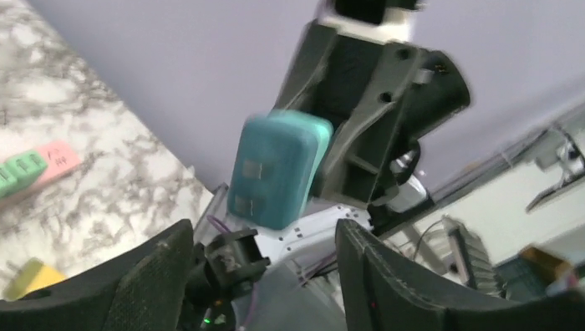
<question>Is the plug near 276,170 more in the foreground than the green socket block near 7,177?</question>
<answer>Yes.</answer>
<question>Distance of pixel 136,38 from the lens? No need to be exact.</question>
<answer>71 centimetres.</answer>
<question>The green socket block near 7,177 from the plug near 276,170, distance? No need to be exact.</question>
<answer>36 centimetres.</answer>
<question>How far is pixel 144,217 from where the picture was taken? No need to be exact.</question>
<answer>58 centimetres.</answer>
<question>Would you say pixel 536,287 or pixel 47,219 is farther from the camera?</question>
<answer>Pixel 536,287.</answer>
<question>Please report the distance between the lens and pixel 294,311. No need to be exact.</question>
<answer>76 centimetres.</answer>
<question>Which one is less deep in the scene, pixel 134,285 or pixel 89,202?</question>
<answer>Pixel 134,285.</answer>
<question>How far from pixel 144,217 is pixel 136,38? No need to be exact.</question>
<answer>36 centimetres.</answer>
